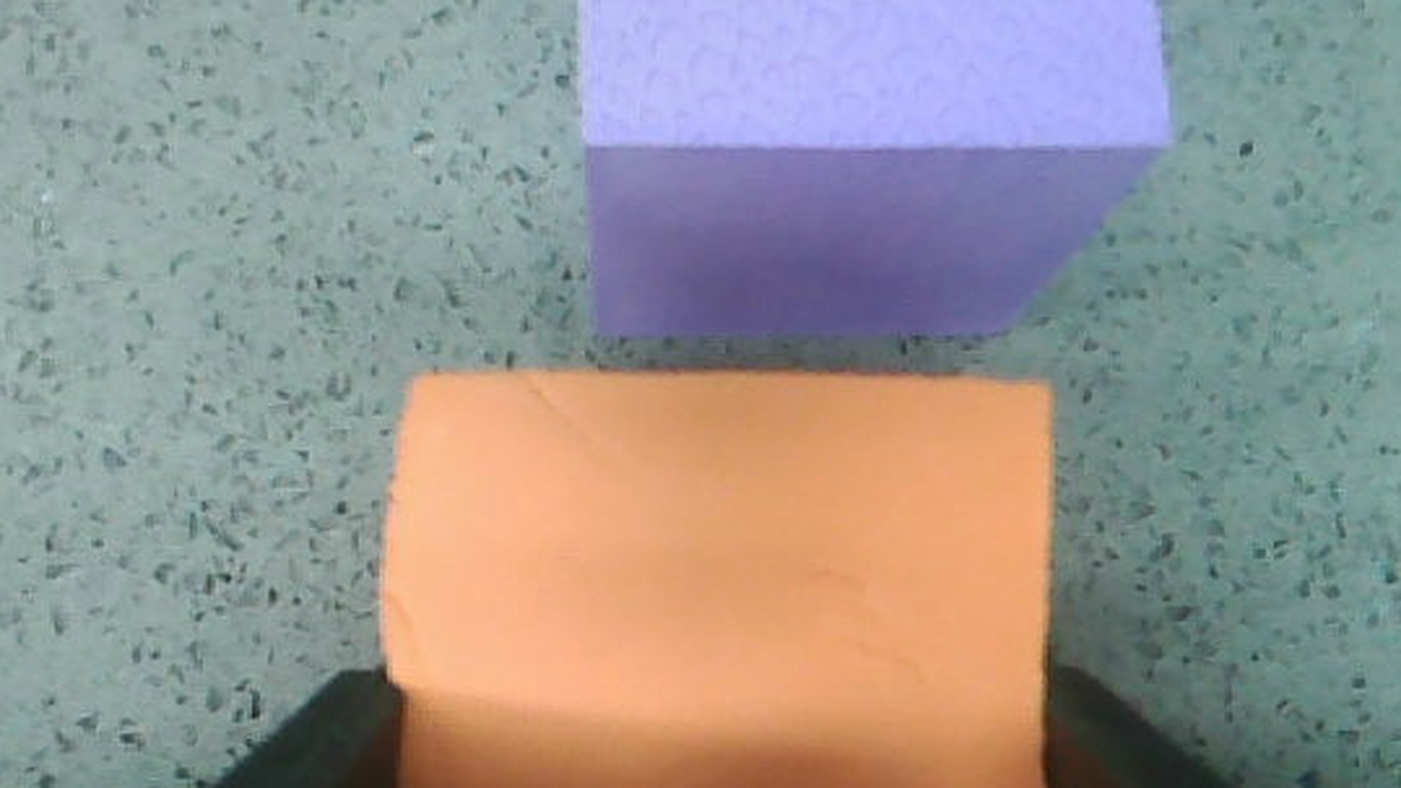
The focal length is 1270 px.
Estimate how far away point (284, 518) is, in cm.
17.8
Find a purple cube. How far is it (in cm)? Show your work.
Pixel: (869, 107)
Endpoints: (586, 114), (1168, 114)
Span in pixels = 1168 - 586 = 582 px
Physical span ≈ 5.9 cm
Depth = focal length · physical span / span in pixels = 1270 · 5.9 / 582 = 12.9 cm
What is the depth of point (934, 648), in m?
0.109
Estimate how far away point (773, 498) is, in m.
0.113
